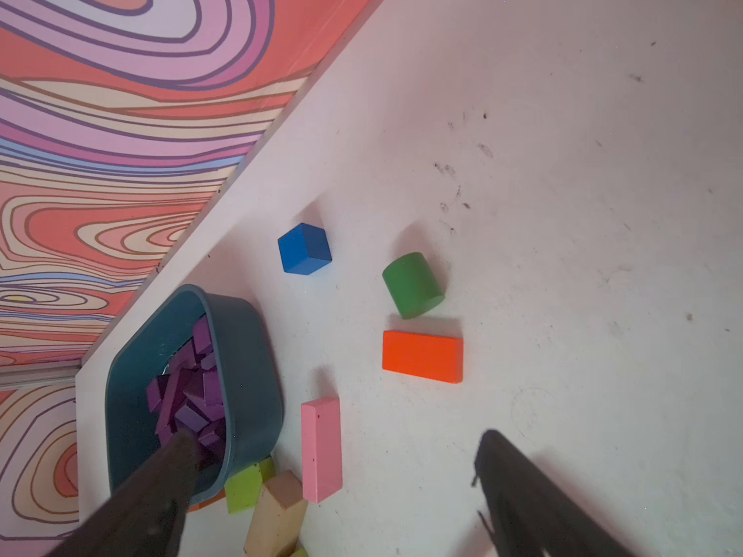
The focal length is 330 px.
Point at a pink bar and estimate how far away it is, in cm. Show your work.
Position in the image: (320, 412)
Endpoints: (301, 450), (340, 449)
Size in pixels = √((340 − 301)² + (450 − 449)²) = 39 px
True size ≈ 3.0 cm
Depth = focal length × true size / size in pixels = 330 × 3.0 / 39 = 25.4 cm
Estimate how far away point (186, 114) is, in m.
0.349
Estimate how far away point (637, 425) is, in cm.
15.5
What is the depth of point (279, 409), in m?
0.292
